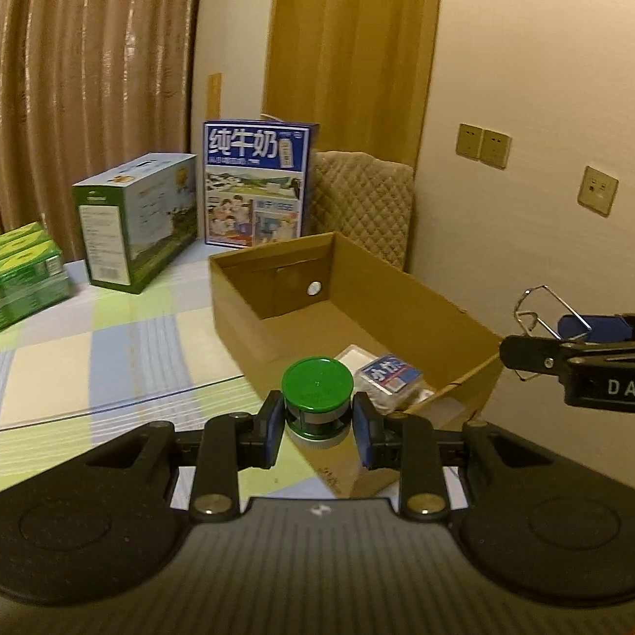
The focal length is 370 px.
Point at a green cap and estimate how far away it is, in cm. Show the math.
Pixel: (317, 384)
Edge pixels: (281, 385), (353, 385)
Size in the image = 353 - 281 = 72 px
Real size ≈ 2.8 cm
Depth = focal length * real size / size in the image = 370 * 2.8 / 72 = 14.4 cm
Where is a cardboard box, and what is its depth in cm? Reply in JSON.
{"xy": [138, 210], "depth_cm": 54.7}
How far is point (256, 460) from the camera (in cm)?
10.3
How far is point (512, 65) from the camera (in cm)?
65.0
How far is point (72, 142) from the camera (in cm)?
110.6
